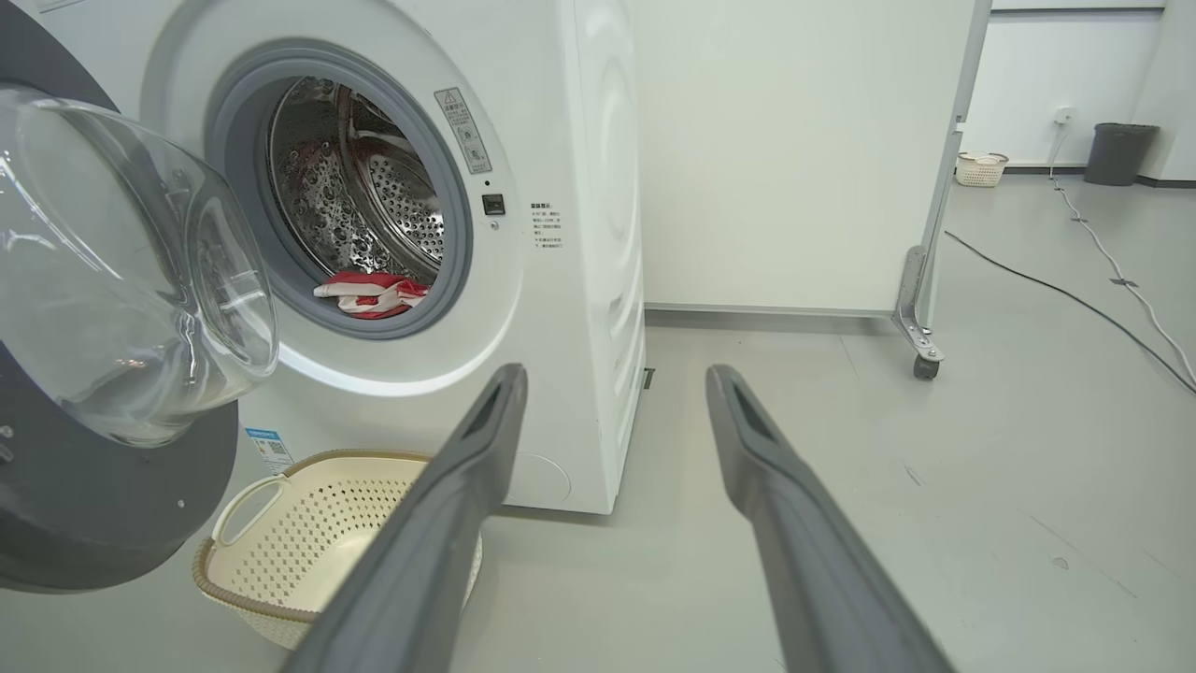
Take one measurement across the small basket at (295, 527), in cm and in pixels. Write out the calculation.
Actual span ≈ 24.4 cm
Edge pixels: (236, 611), (351, 450)
Apparent span = √((351 - 236)² + (611 - 450)²) = 198 px
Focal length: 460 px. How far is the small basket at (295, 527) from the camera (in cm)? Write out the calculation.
Distance = focal length × actual span / apparent span = 460 × 24.4 / 198 = 56.7 cm
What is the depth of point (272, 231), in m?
0.587
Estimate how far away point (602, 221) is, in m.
0.534
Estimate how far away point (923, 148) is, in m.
0.855
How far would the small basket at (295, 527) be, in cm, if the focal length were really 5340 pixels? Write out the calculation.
Distance = focal length × actual span / apparent span = 5340 × 24.4 / 198 = 658.1 cm
